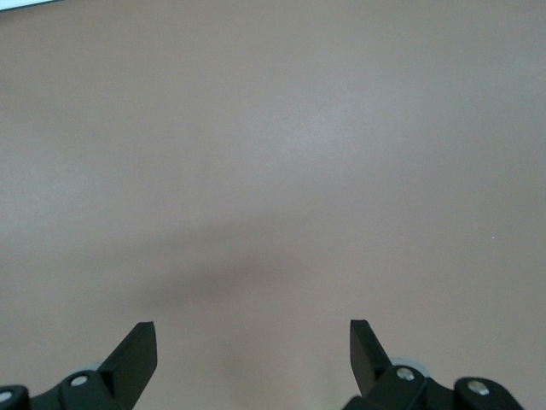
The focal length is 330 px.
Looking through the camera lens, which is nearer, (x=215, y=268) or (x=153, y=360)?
(x=153, y=360)

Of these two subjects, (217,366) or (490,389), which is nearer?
(490,389)

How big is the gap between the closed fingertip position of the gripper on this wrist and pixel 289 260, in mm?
493

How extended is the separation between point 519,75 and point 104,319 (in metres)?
0.931

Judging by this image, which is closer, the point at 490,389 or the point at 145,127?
the point at 490,389

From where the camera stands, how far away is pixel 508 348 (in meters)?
0.667

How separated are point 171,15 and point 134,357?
0.636 meters

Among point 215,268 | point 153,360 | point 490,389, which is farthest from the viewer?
point 215,268

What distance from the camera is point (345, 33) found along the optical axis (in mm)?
596

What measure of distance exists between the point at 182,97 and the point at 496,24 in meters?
0.588

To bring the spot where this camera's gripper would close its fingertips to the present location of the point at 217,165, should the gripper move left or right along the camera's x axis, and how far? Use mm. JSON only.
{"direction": "left", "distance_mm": 99}

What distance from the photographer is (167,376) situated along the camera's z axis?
0.686m

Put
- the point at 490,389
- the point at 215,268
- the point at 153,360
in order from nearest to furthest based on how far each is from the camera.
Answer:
the point at 490,389, the point at 153,360, the point at 215,268

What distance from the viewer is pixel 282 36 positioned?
599 millimetres

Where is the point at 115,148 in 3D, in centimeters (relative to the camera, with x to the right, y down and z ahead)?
(-30.6, -11.1, 63.0)

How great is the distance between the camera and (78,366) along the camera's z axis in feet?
2.246

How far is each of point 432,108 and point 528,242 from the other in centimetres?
32.5

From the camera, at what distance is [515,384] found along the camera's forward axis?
2.221ft

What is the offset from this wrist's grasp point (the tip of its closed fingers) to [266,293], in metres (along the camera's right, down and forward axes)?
(-0.006, 0.114, 0.498)

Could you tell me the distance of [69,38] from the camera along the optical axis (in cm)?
60.6

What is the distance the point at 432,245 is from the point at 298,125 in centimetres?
35.0

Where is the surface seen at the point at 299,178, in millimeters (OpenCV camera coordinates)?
(46, -54, 635)

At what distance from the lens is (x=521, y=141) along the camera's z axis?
61.5 centimetres

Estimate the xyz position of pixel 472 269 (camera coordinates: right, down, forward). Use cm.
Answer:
(39.0, 12.5, 64.8)

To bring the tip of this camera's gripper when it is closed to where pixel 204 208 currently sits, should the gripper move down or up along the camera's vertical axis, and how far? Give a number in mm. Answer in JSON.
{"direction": "up", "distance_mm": 55}

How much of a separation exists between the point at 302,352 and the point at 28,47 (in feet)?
2.589

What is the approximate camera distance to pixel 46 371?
69.0 centimetres
